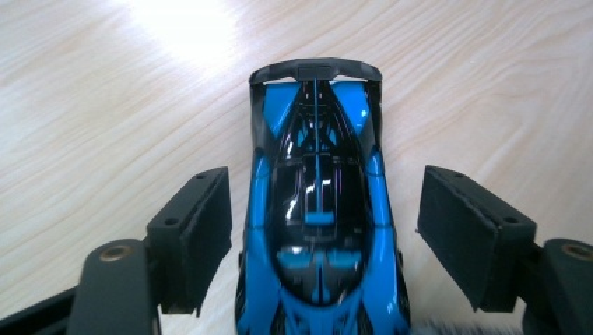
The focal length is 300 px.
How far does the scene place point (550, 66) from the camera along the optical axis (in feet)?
0.640

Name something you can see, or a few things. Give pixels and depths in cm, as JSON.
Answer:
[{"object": "toy car", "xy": [318, 210], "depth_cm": 12.0}]

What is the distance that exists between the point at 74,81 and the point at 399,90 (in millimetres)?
215

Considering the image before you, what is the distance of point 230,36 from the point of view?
0.218 meters

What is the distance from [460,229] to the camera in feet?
0.265

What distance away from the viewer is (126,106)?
0.630 feet

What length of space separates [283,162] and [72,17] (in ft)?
0.742

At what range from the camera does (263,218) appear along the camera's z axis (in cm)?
13.1

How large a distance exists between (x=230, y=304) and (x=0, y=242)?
0.410 ft

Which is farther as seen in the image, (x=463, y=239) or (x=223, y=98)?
(x=223, y=98)

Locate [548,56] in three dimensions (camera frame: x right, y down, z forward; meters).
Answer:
(0.166, -0.074, 0.199)

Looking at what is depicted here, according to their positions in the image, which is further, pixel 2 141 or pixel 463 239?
pixel 2 141

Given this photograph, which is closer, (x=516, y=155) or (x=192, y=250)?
(x=192, y=250)

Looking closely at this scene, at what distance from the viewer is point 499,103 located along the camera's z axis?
0.601 ft

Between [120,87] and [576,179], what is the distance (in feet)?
0.900

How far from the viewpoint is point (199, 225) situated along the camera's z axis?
2.96 inches

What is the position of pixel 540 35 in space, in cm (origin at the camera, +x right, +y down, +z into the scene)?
(16.8, -9.1, 20.8)

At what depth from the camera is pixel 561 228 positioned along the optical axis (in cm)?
14.8
